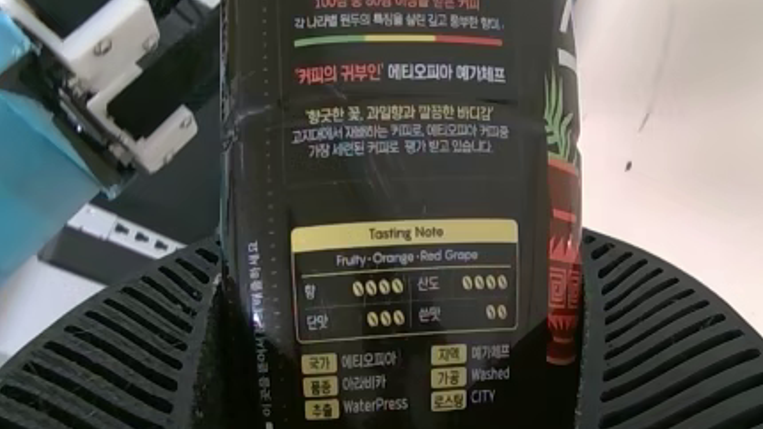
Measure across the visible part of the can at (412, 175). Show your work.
Real span ≈ 5.2 cm
Edges: (226, 175), (579, 175)
Span in the image = 579 − 226 = 353 px
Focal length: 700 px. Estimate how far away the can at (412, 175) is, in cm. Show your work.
Distance from the camera = focal length × real span / span in the image = 700 × 5.2 / 353 = 10.3 cm
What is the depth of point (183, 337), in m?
0.093
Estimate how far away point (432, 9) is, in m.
0.097
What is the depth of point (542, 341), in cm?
10.0
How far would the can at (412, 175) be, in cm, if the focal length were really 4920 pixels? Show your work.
Distance from the camera = focal length × real span / span in the image = 4920 × 5.2 / 353 = 72.5 cm
